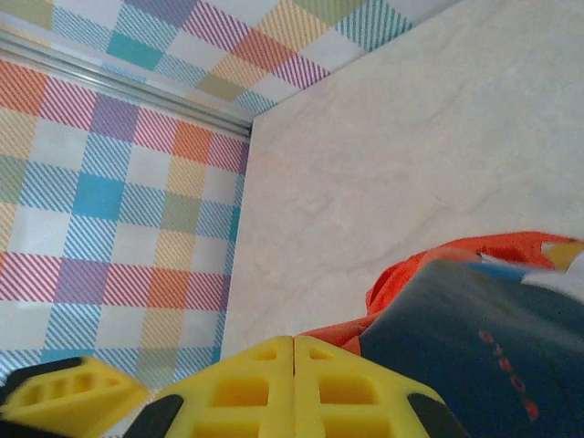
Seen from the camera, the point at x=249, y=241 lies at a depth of 783 mm.
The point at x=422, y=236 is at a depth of 431 mm.
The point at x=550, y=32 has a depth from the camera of 352 mm.
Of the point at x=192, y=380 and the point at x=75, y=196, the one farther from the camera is the point at x=75, y=196.
